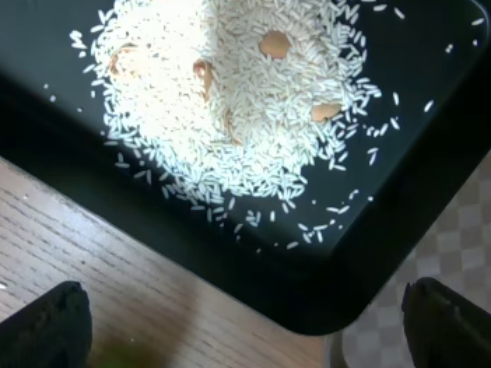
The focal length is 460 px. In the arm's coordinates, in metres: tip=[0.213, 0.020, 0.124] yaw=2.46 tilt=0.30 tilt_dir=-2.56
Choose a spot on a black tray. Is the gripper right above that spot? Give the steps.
Black tray: pixel (465, 31)
Where the gripper would land: (217, 166)
Offset right in the picture ≈ 0.121 m
Offset up in the picture ≈ 0.066 m
Picture right, in the arm's axes = (cos(yaw), sin(yaw)) = (cos(2.46), sin(2.46)) = (-0.777, 0.630)
Picture up, in the arm's axes = (-sin(yaw), cos(yaw)) = (-0.630, -0.777)
Move = offset right × picture right + offset up × picture up = 0.121 × (-0.777, 0.630) + 0.066 × (-0.630, -0.777) = (-0.136, 0.025) m
New position = tip + move = (0.213, 0.020) + (-0.136, 0.025) = (0.077, 0.045) m
Length of the move = √((-0.136)² + 0.025²) = 0.138 m
Lined up (within 0.02 m)? 0.138 ≥ 0.02, so no
